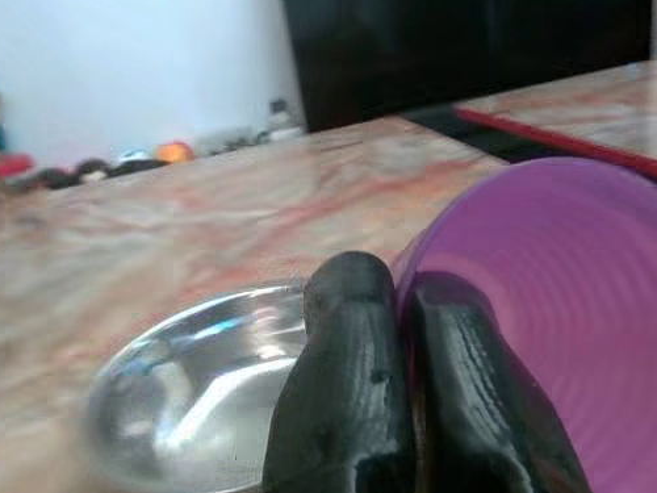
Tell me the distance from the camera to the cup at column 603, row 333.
~13.0 cm
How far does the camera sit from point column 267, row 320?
~30.1 cm
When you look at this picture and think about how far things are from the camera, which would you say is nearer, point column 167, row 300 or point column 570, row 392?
Point column 570, row 392
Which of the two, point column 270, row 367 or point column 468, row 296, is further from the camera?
Point column 270, row 367
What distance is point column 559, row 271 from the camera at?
~13.4 cm
